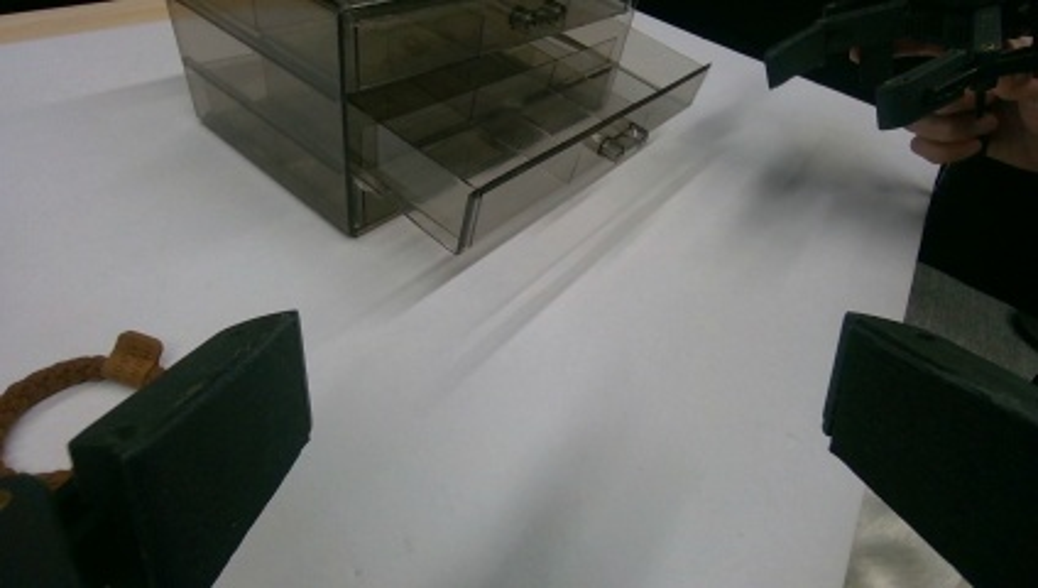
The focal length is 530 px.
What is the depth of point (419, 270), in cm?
25.2
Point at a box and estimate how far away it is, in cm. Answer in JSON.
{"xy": [427, 109], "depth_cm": 24.7}
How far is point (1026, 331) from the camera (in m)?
1.356
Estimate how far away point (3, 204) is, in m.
0.231
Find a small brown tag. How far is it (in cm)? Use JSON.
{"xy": [130, 368], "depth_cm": 18.1}
